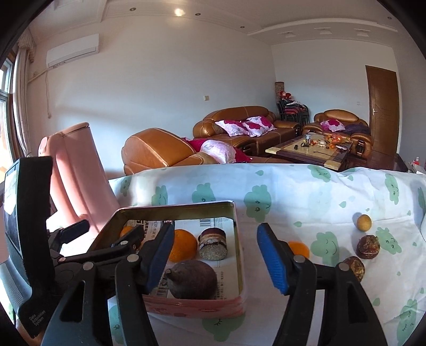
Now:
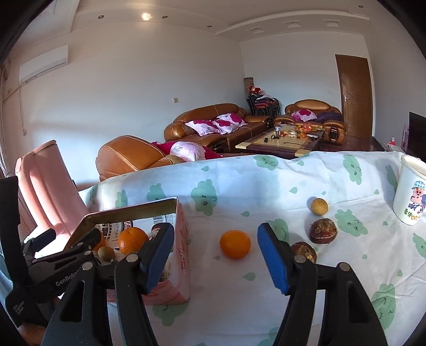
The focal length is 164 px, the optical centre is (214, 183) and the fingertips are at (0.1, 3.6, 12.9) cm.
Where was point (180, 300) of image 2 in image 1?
[237, 315]
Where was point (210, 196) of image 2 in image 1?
[265, 202]
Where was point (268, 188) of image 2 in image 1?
[321, 200]
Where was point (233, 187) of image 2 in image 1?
[289, 196]
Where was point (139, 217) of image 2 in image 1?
[182, 217]
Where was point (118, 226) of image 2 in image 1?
[156, 224]
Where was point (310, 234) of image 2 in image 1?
[358, 249]
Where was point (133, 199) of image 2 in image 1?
[175, 197]
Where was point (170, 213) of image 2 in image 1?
[220, 217]
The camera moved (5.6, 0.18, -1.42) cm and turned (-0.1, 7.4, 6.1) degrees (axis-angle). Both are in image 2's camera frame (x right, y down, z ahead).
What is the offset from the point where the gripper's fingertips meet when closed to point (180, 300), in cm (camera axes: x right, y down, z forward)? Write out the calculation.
Match in image 1: (237, 315)
Lens distortion: too large to triangulate
Estimated depth ≈ 13.5 cm
Right of the camera ≈ -3.5 cm
Down from the camera ≈ 12.2 cm
Offset = (right, down, depth) - fingertips = (-3.5, 12.2, 13.5) - (0.1, 3.6, 12.9) = (-3.6, 8.6, 0.6) cm
Between the fingers? no
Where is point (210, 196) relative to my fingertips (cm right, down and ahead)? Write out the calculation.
Match in image 1: (265, 202)
Lens distortion: small
Without the rotation = (265, 202) rotated by (0.1, -7.4, -6.1) degrees = (244, 197)
Shift in x = 244 - 210 = 34 px
Pixels from centre = 244 - 214 = 30 px
Depth = (focal length * move right - pixels from centre * move ahead) / shift = (164 * 5.6 - 30 * (-1.42)) / 34 = (918.4 - (-42.6)) / 34 = 961 / 34 = 28.3 cm
Right of the camera = (x - centre x) * depth / focal length = (210 - 214) * 28.3 / 164 = -0.7 cm
Down from the camera = (y - centre y) * depth / focal length = (196 - 183) * 28.3 / 164 = 2.2 cm
Offset = (right, down, depth) - fingertips = (-0.7, 2.2, 28.3) - (0.1, 3.6, 12.9) = (-0.8, -1.4, 15.4) cm
Between the fingers? no
